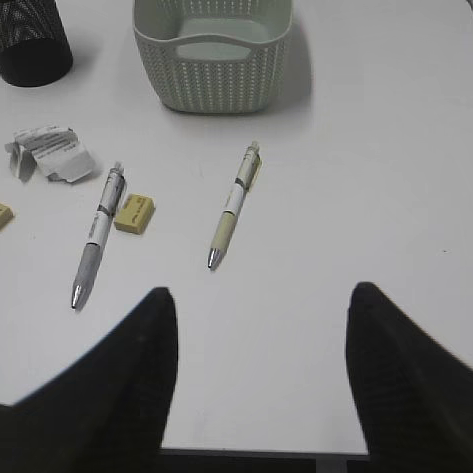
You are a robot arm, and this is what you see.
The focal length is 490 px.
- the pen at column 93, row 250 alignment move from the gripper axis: 130 millimeters to the left and 106 millimeters down
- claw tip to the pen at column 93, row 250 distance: 297 millimeters
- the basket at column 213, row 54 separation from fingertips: 391 millimeters
